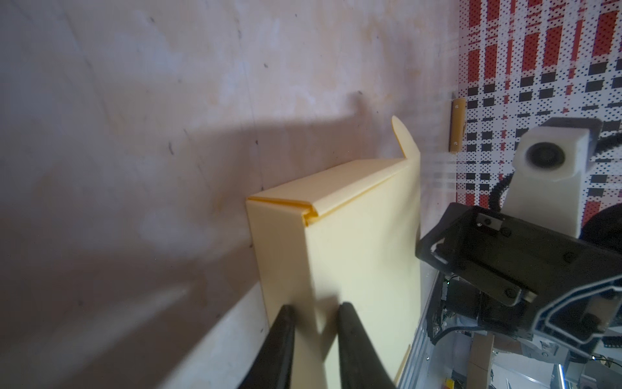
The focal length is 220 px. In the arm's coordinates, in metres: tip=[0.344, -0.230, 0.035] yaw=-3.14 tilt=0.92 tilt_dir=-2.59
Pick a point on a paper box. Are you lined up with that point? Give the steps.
Paper box: at (335, 223)
Going straight down, the gripper lands at: (313, 319)
Gap right in the picture ≈ 0.006 m
Gap up in the picture ≈ 0.039 m
Picture right, in the arm's axes = (cos(yaw), sin(yaw)) = (cos(-3.14), sin(-3.14)) = (-1.000, -0.002)
Picture up, in the arm's axes = (-sin(yaw), cos(yaw)) = (0.002, -1.000)
Move = gap right × picture right + gap up × picture up = 0.006 × (-1.000, -0.002) + 0.039 × (0.002, -1.000) = (-0.006, -0.039) m
New position = tip + move = (0.344, -0.230) + (-0.006, -0.039) = (0.338, -0.269) m
Length of the move = √((-0.006)² + (-0.039)²) = 0.039 m
Lined up (within 0.02 m)? 0.039 ≥ 0.02, so no
